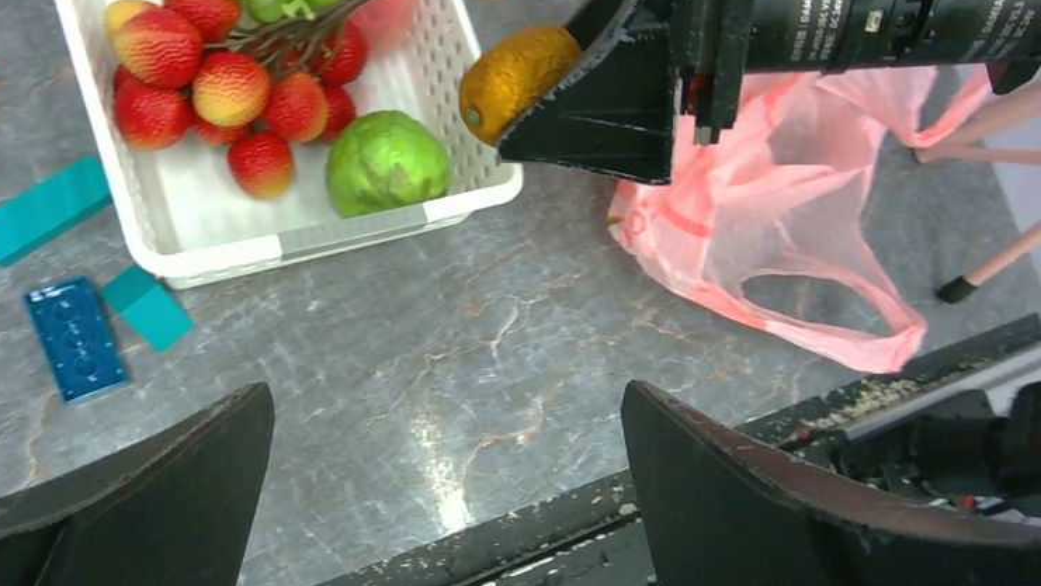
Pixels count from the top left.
physical length of the yellow fruit located at <521, 68> (cm): 6.2
closer to camera (the yellow fruit located at <521, 68> vs the plastic bag located at <753, 215>): yellow fruit
the yellow fruit located at <521, 68> physical width (cm): 3.0
